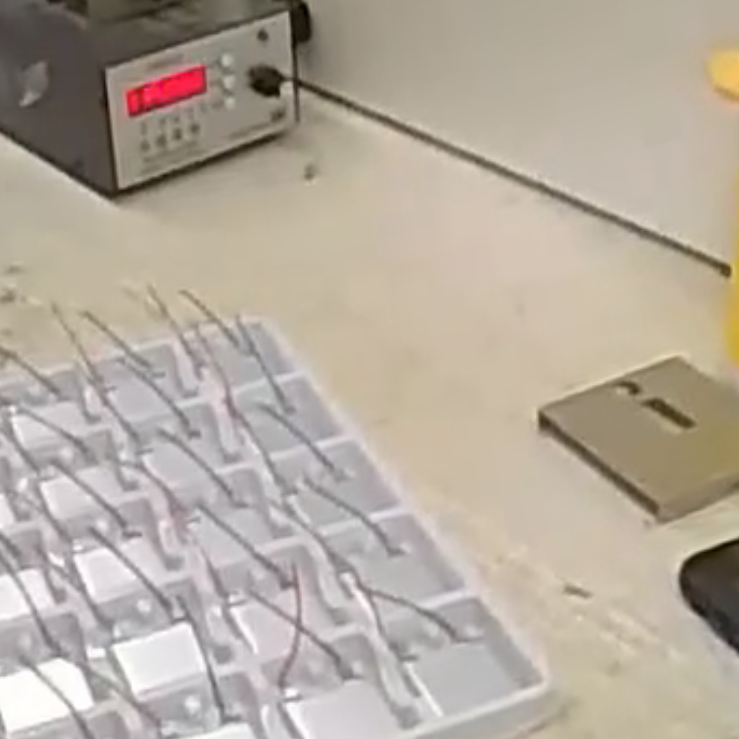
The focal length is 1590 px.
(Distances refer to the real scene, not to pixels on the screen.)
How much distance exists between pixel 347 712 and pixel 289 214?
0.312 m

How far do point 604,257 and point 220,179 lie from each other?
0.636 ft

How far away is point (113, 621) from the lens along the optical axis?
49.8 cm

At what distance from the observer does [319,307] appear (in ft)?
2.169

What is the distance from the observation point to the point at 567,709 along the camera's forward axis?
0.472m

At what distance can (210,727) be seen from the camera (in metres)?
0.466

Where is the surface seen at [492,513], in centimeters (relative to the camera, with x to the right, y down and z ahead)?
(4.1, 4.8, 54.7)

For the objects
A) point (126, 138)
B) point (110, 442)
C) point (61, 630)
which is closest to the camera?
point (61, 630)

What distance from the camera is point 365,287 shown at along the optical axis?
674mm

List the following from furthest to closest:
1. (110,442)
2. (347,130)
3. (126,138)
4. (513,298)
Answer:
1. (347,130)
2. (126,138)
3. (513,298)
4. (110,442)

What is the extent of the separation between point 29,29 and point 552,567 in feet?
1.360

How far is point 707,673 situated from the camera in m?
0.485

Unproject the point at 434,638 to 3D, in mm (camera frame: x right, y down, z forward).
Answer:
(19, 81, 493)

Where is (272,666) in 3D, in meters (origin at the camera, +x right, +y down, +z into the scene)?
(-0.029, 0.087, 0.476)

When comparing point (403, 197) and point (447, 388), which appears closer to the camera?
point (447, 388)

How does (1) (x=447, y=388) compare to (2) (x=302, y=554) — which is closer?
(2) (x=302, y=554)

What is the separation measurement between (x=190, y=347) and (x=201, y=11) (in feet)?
0.680

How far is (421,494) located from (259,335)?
0.114 meters

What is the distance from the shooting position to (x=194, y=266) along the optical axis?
68.8 cm

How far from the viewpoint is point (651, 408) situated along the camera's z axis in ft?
1.927

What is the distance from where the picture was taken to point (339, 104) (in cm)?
81.9

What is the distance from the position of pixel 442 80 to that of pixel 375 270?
0.172m

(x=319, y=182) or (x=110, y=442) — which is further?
(x=319, y=182)
